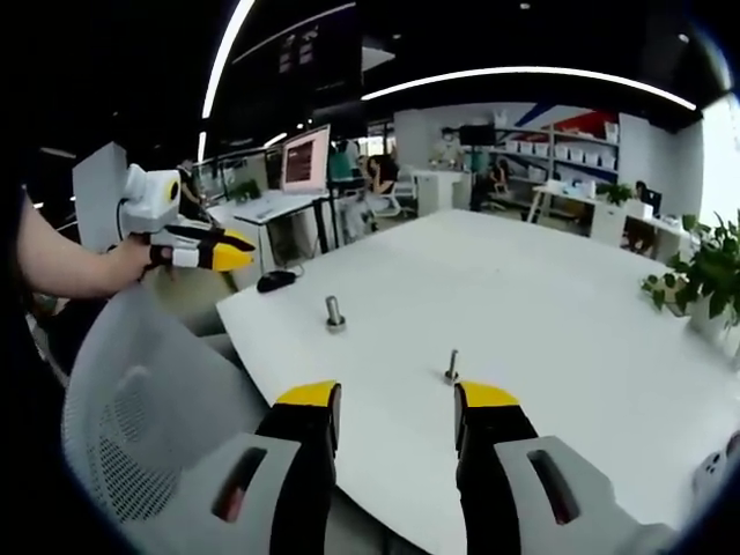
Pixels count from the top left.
<question>Camera-to-black mouse near x=275, y=280 range? Reply in plain English.</question>
<answer>I'd say 2.0 feet.</answer>
<question>Give me the depth of the thin threaded stud near x=451, y=367. Reply in plain English.</question>
<answer>I'd estimate 1.0 feet.</answer>
<question>Has the white table near x=544, y=301 got more than 3.8 feet of space between it and the camera?</question>
<answer>No</answer>
<question>Is distance camera to the point at x=378, y=123 smaller than 40 feet?</question>
<answer>Yes</answer>
<question>Please compare the point at x=365, y=275 and the point at x=427, y=199 and say which is nearer to the camera. Reply in plain English.</question>
<answer>Should be the point at x=365, y=275.</answer>
<question>I need the actual distance from the black mouse near x=275, y=280 to the thin threaded stud near x=451, y=367, not the on-screen one. Reply in plain English.</question>
<answer>It comes to 1.6 feet.</answer>
